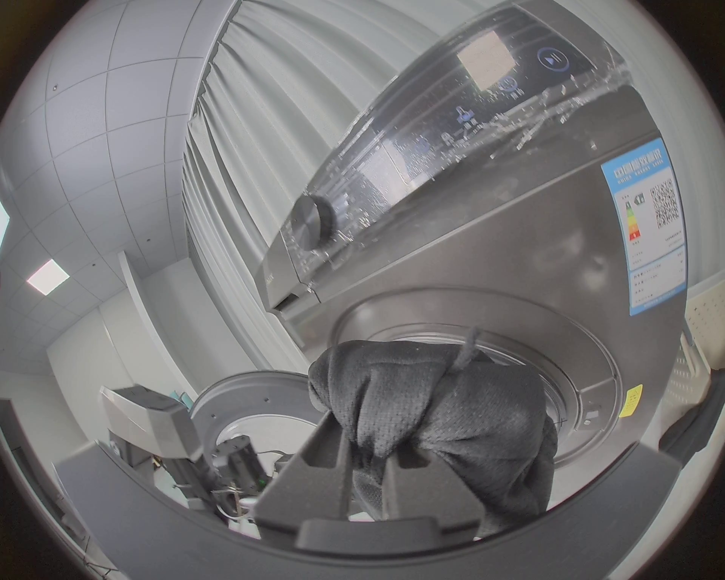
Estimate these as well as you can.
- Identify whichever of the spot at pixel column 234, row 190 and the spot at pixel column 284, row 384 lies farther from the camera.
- The spot at pixel column 234, row 190, I'd say.
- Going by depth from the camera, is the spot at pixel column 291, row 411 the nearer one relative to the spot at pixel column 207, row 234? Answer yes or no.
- Yes.
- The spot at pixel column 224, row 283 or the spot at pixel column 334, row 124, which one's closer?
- The nearer one is the spot at pixel column 334, row 124.
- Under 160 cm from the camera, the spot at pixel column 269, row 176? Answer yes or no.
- Yes.
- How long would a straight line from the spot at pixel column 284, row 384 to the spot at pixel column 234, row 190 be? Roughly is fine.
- roughly 140 cm
